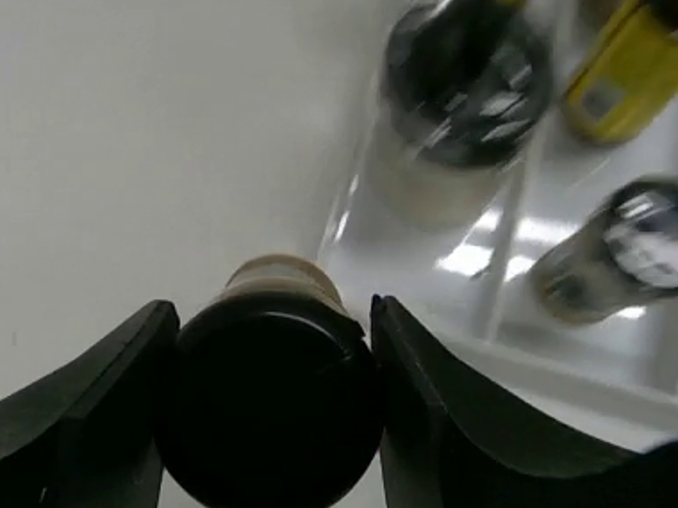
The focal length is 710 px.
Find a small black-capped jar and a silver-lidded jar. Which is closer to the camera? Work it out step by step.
Small black-capped jar: at (270, 417), depth: about 11.2 cm
Silver-lidded jar: at (655, 243), depth: about 23.1 cm
Compare the depths: 11.2 < 23.1
Closer to the camera: small black-capped jar
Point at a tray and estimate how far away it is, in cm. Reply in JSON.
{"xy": [650, 368], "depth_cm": 32.0}
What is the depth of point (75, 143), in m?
0.37
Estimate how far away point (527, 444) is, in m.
0.07
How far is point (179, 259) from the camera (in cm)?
35.2
